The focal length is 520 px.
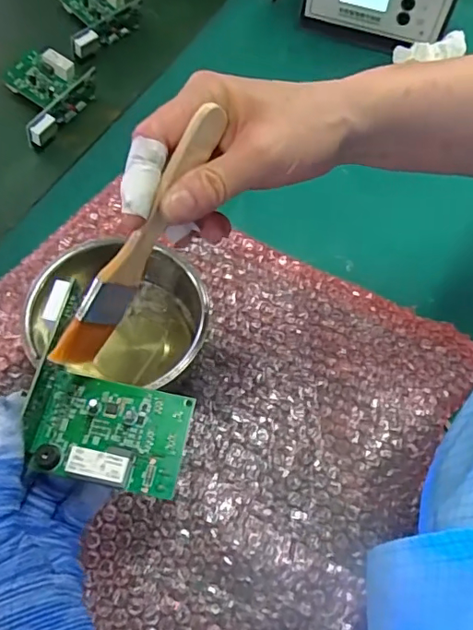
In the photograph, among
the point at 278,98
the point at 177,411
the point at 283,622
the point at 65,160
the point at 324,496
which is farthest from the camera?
the point at 65,160

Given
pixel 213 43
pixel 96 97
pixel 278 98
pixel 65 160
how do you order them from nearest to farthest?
1. pixel 278 98
2. pixel 65 160
3. pixel 96 97
4. pixel 213 43

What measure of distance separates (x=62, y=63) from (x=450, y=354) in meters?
0.471

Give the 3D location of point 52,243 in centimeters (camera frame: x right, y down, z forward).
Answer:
(-15.0, -5.8, 42.6)

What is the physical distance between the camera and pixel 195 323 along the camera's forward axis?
414 mm

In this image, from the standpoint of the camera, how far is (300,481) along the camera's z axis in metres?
0.376

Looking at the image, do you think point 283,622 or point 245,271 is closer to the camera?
point 283,622

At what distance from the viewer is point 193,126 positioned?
0.768ft

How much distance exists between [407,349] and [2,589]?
321 mm

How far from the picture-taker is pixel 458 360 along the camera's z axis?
0.414 meters

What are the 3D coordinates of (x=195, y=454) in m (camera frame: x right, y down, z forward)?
(-0.030, 0.102, 0.382)

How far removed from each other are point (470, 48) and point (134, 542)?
0.698 meters

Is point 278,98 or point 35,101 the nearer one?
point 278,98

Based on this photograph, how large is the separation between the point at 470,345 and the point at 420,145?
20.6 centimetres

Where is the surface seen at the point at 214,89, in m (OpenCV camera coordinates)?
(-0.010, -0.105, 0.243)

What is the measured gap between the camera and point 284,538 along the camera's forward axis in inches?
14.10

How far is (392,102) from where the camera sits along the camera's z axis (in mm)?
262

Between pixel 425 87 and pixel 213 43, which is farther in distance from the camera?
pixel 213 43

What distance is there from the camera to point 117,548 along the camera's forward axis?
350 mm

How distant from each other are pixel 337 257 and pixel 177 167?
0.260 m

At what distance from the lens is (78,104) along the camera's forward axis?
21.41 inches

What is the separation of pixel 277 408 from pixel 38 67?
0.430m

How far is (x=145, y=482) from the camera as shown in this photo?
270 millimetres
